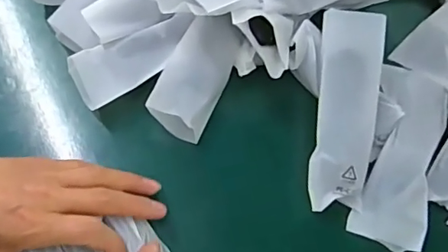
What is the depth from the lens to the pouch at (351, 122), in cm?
37.6
